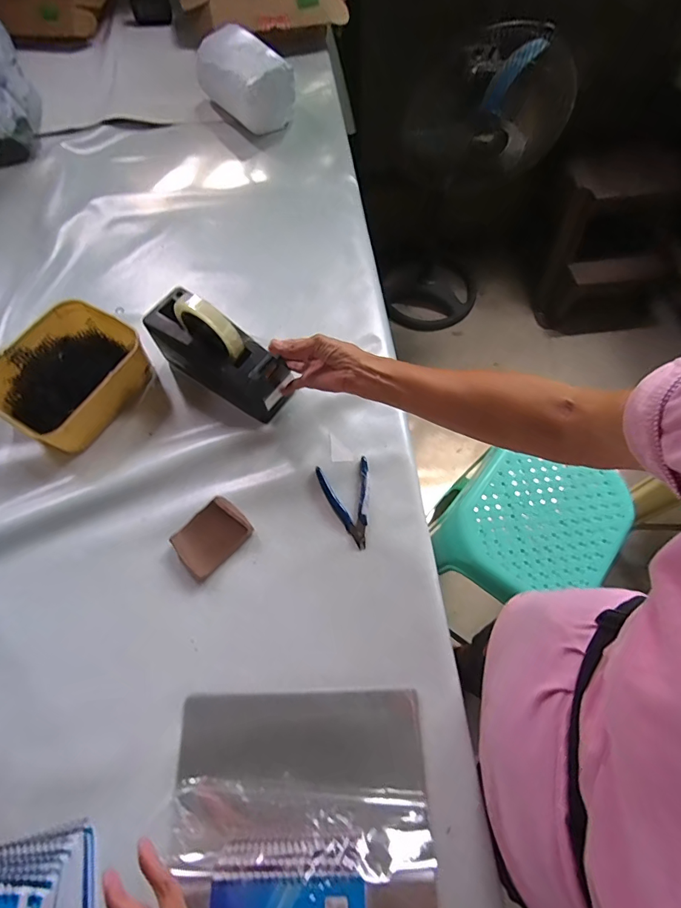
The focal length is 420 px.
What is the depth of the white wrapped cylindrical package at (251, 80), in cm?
86.7
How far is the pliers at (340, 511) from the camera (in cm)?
55.2
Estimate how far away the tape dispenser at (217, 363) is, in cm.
59.2
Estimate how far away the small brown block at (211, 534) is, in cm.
53.1
